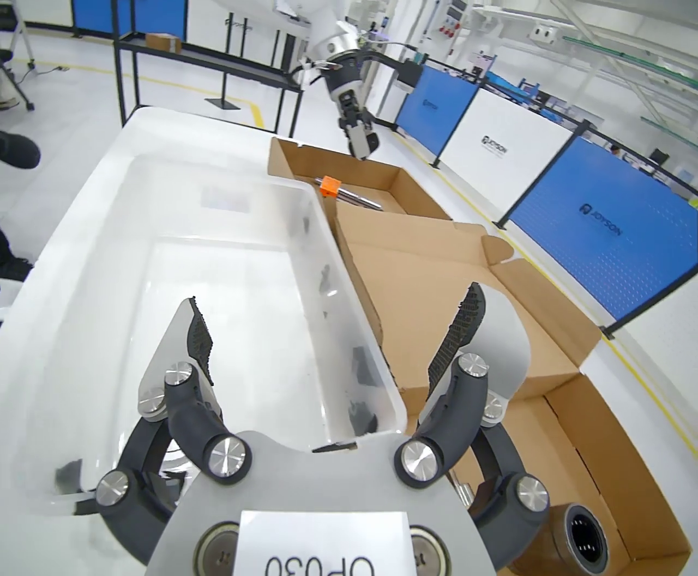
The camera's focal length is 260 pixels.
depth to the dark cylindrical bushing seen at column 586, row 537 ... 18.4 cm
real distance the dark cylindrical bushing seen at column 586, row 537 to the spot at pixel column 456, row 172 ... 381.6 cm
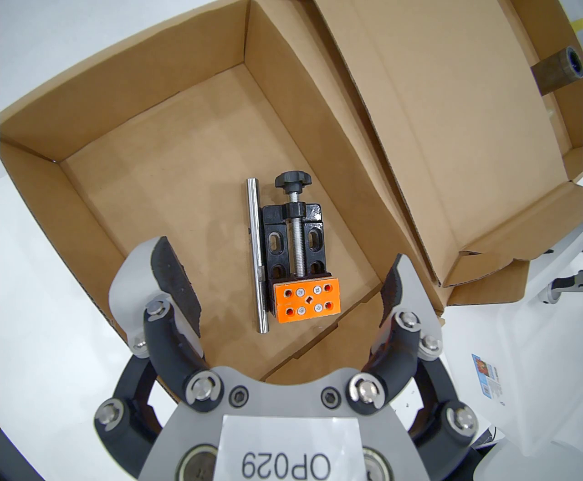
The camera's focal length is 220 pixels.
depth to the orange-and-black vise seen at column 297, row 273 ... 19.9 cm
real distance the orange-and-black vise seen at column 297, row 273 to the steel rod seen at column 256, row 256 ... 4.2 cm
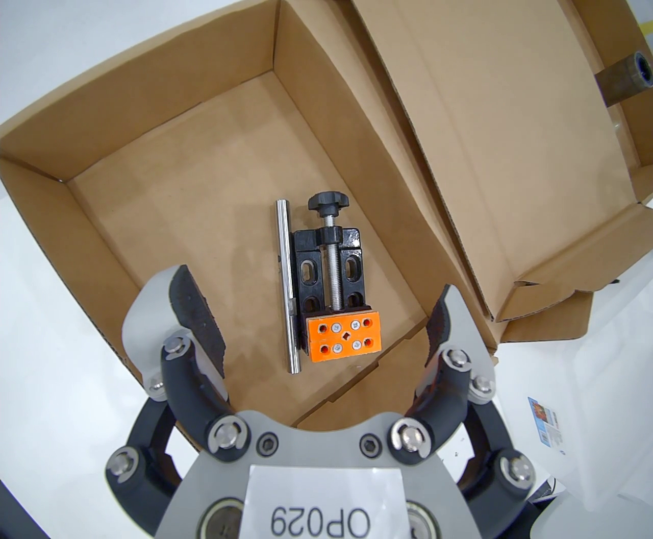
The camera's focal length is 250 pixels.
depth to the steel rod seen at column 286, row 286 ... 20.8 cm
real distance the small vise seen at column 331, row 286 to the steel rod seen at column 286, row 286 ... 3.9 cm
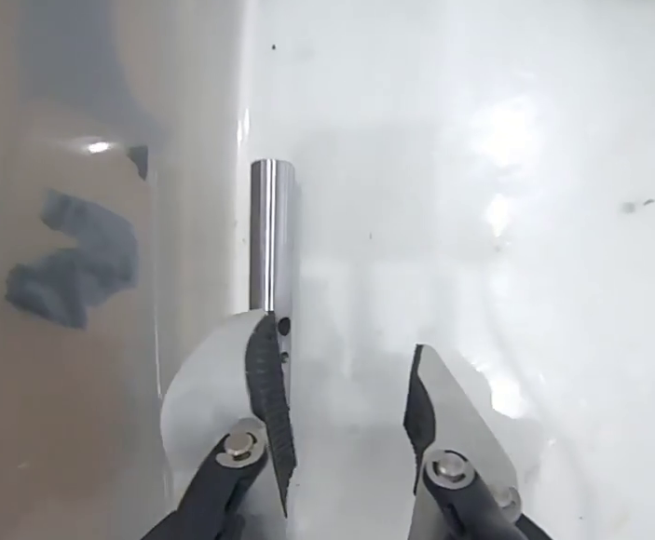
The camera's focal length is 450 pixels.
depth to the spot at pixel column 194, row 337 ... 14.2 cm
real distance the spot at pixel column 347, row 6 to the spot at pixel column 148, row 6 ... 6.0 cm
